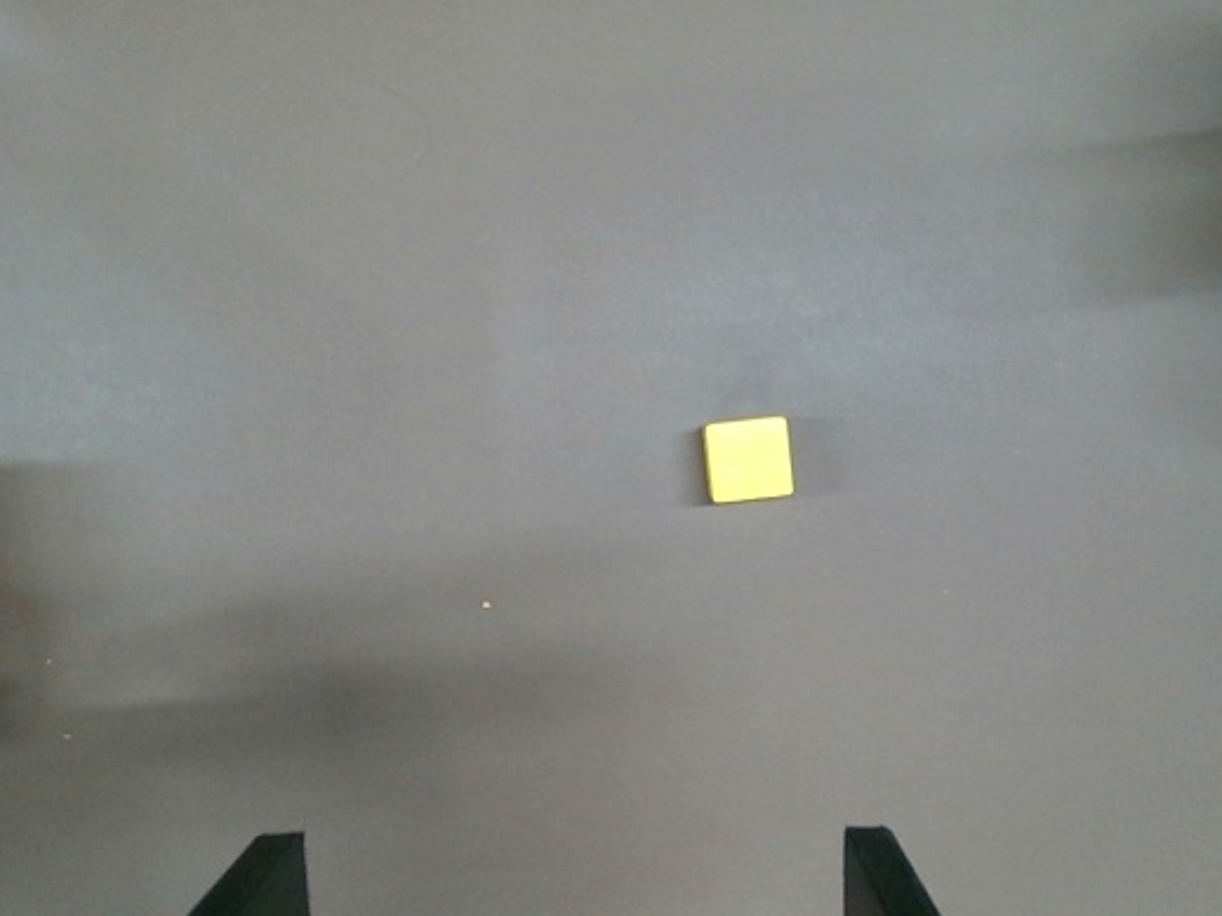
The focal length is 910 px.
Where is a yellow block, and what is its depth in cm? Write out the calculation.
Pixel: (749, 458)
Opposite edges: (706, 464), (791, 455)
Span in the image = √((791 - 706)² + (464 - 455)²) = 85 px
True span ≈ 5.3 cm
Distance = focal length · true span / span in the image = 910 · 5.3 / 85 = 56.7 cm
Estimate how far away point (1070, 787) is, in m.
0.623
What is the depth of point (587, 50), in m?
0.585
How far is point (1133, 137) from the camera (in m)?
0.581
